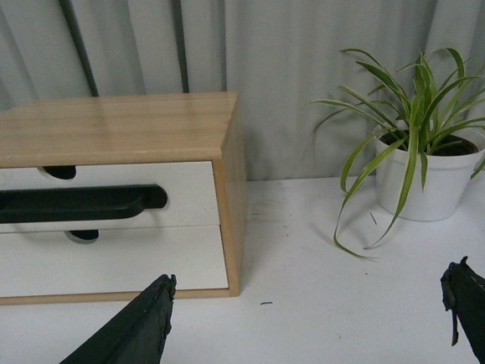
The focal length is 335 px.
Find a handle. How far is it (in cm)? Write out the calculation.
Position in the image: (79, 204)
Edges: (82, 187), (84, 220)
Apparent size = sqrt((84 - 82)**2 + (220 - 187)**2) = 33 px
True size ~ 3.6 cm
Distance = focal length * true size / apparent size = 335 * 3.6 / 33 = 36.5 cm
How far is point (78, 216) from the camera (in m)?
0.346
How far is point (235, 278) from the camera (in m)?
0.430
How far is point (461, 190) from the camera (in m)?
0.553
